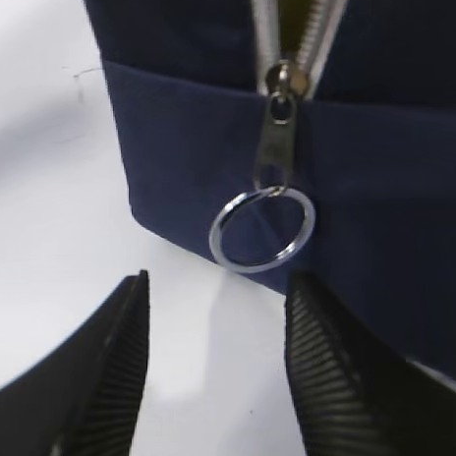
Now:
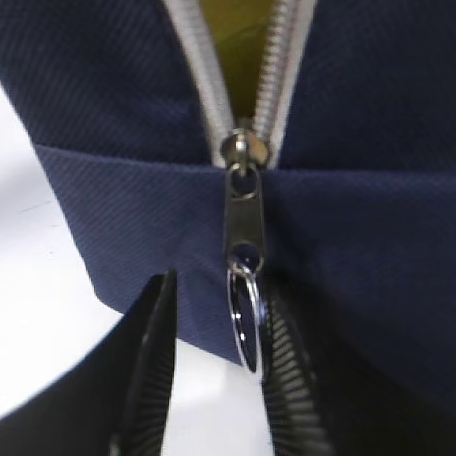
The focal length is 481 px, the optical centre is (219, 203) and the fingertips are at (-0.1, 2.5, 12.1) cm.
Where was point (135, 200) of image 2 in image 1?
[183, 120]
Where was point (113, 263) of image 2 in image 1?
[155, 182]
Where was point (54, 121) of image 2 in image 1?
[125, 39]
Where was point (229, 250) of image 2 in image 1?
[259, 170]
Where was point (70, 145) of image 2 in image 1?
[135, 63]
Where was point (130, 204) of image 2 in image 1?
[178, 123]
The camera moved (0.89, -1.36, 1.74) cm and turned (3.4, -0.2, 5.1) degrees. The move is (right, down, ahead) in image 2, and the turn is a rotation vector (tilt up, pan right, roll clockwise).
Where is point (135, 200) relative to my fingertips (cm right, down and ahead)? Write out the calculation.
Same point in image 1: (183, 120)
Lens distortion: small
Without the rotation = (183, 120) rotated by (-3.4, 0.2, -5.1) degrees = (179, 153)
Disparity in y = 153 - 200 = -47 px
Pixels from centre = 153 - 203 = -50 px
Depth = (focal length * move down - pixels from centre * move ahead) / disparity = (481 * (-1.36) - (-50) * 1.74) / (-47) = (-654.16 - (-87)) / (-47) = -567.16 / (-47) = 12.1 cm
Right of the camera = (x - centre x) * depth / focal length = (135 - 219) * 12.1 / 481 = -2.1 cm
Down from the camera = (y - centre y) * depth / focal length = (200 - 203) * 12.1 / 481 = -0.1 cm
Offset = (right, down, depth) - fingertips = (-2.1, -0.1, 12.1) - (-0.1, 2.5, 12.1) = (-2.0, -2.6, 0.0) cm
Would closing now pinch that exact spot? no
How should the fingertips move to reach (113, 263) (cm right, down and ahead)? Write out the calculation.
Same point in image 1: (155, 182)
Lens distortion: small
Without the rotation = (155, 182) rotated by (-3.4, 0.2, -5.1) degrees = (156, 216)
Disparity in y = 216 - 263 = -47 px
Pixels from centre = 216 - 203 = 13 px
Depth = (focal length * move down - pixels from centre * move ahead) / disparity = (481 * (-1.36) - 13 * 1.74) / (-47) = (-654.16 - 22.62) / (-47) = -676.78 / (-47) = 14.4 cm
Right of the camera = (x - centre x) * depth / focal length = (113 - 219) * 14.4 / 481 = -3.2 cm
Down from the camera = (y - centre y) * depth / focal length = (263 - 203) * 14.4 / 481 = 1.8 cm
Offset = (right, down, depth) - fingertips = (-3.2, 1.8, 14.4) - (-0.1, 2.5, 12.1) = (-3.1, -0.7, 2.3) cm
Would closing now pinch that exact spot? no
